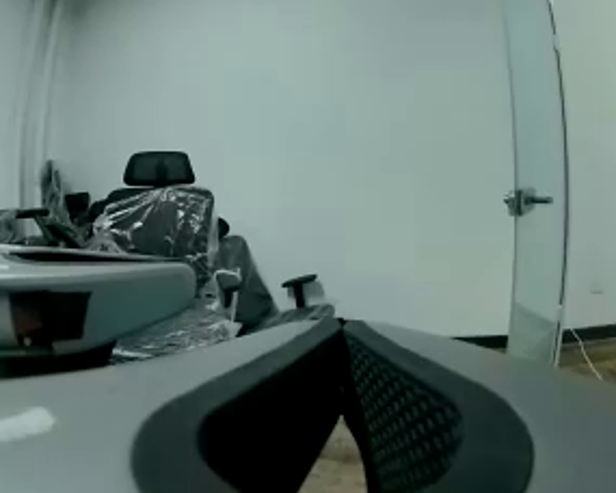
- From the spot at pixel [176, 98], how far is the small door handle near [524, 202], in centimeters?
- Looks like 218.9 cm.
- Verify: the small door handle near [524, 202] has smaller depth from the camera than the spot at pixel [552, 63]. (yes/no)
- Yes.
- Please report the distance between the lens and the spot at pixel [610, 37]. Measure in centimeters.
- It's roughly 119.0 cm from the lens.
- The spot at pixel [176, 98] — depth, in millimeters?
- That's 2056 mm.
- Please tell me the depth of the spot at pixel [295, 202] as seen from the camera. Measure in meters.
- About 1.964 m.
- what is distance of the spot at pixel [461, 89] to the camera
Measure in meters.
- It's about 1.558 m away.
